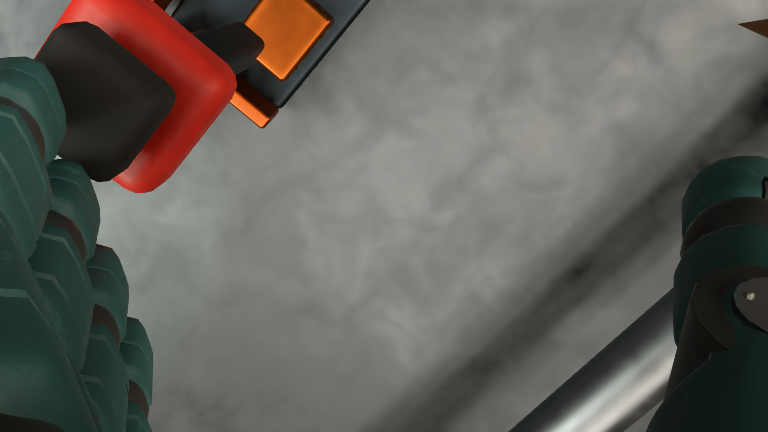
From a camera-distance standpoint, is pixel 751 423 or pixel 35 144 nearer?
pixel 751 423

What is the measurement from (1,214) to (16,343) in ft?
0.120

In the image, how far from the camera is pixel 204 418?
2.038 feet

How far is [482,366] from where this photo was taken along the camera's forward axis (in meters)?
0.591

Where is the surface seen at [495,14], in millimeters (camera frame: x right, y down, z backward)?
(88, -158, -474)

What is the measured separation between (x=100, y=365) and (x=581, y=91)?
443 mm

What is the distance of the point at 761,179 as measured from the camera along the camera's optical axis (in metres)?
0.153

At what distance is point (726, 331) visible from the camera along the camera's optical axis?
10.6 centimetres

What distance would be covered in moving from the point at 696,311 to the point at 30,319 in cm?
10.6

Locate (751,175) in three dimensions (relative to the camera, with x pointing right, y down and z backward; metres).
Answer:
(0.094, -0.010, -0.155)

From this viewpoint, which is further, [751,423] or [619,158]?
[619,158]

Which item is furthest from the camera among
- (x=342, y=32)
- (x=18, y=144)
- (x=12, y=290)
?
(x=342, y=32)

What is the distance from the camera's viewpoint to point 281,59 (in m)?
0.447

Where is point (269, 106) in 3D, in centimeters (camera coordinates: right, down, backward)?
(-9.0, -8.6, -47.5)

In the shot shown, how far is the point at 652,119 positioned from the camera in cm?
50.0

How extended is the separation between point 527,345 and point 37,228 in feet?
1.717

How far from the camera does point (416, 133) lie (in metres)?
0.509

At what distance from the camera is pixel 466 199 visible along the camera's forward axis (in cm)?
52.9

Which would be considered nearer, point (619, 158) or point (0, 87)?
point (0, 87)

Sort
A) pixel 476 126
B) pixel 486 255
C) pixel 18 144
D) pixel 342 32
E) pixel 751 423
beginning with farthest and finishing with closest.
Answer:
pixel 486 255 > pixel 476 126 > pixel 342 32 > pixel 18 144 > pixel 751 423

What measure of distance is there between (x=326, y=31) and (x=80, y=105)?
310 millimetres

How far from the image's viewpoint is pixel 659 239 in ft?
1.767

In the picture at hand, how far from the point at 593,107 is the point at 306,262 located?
11.16 inches
